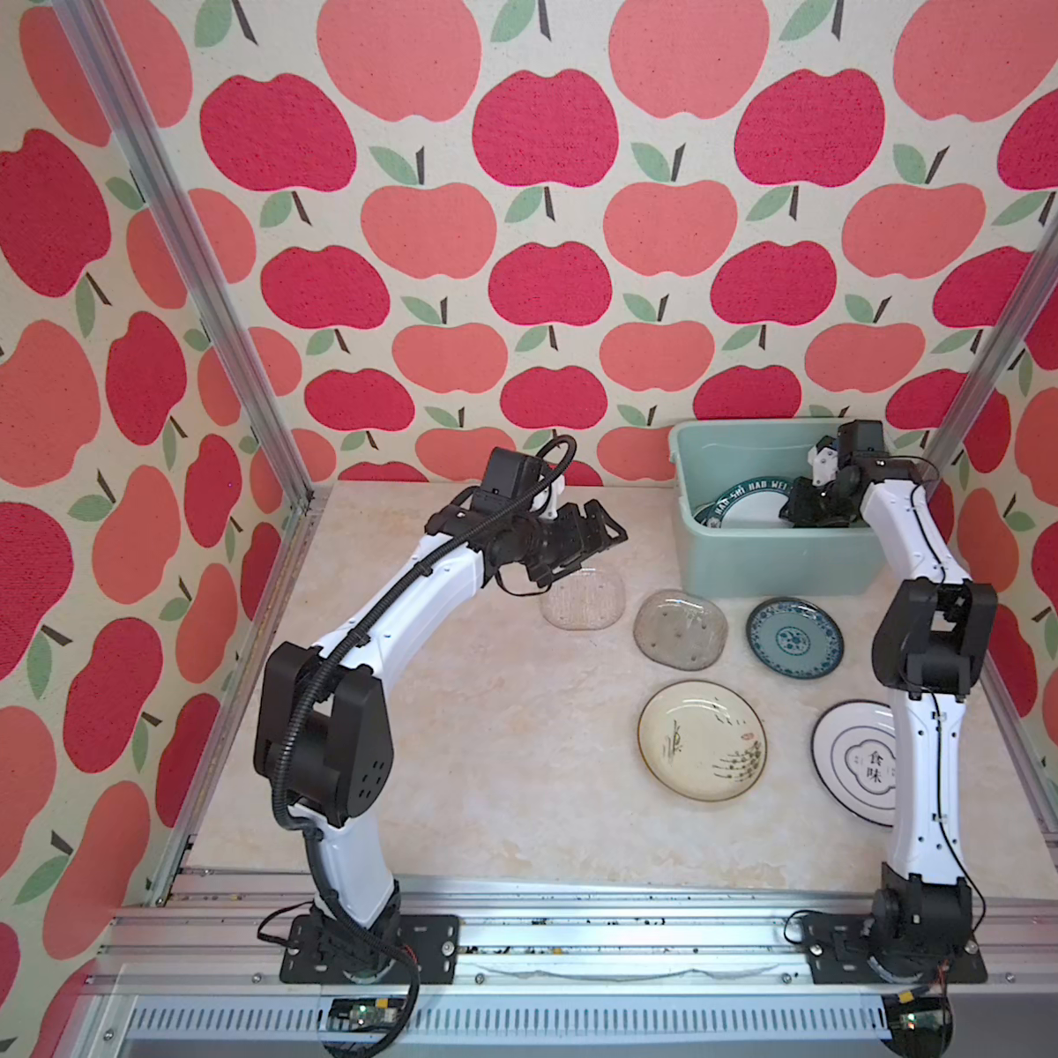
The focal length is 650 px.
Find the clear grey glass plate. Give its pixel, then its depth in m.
(674, 629), 1.047 m
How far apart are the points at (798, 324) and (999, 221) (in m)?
0.283
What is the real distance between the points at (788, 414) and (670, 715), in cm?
57.6
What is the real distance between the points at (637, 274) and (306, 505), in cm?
75.2
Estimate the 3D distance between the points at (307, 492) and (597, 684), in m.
0.694
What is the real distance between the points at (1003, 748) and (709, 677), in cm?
42.3
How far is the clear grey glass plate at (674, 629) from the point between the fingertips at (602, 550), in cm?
24.8
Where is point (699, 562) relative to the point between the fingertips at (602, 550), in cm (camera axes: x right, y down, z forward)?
15.7, 1.7, 13.4
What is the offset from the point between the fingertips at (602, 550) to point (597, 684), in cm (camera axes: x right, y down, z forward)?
-0.3, 20.3, 10.8
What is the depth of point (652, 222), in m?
0.913
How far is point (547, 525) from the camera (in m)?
0.769
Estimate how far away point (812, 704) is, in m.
0.955
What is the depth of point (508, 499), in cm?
69.2
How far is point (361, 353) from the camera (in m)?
1.052
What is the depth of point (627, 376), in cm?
109.1
